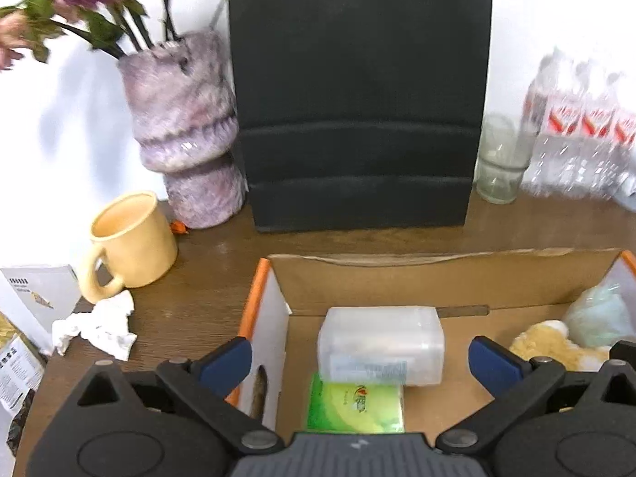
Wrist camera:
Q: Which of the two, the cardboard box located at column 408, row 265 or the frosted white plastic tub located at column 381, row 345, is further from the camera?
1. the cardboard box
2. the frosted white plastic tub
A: 1.
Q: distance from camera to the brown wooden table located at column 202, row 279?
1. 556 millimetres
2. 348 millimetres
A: 2.
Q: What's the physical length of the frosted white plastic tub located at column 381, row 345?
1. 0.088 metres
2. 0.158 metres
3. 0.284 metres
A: 1.
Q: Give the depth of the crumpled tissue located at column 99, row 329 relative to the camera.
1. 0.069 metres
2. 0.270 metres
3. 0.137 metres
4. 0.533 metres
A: 2.
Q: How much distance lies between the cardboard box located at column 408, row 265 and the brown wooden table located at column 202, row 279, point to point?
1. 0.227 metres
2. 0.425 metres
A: 1.
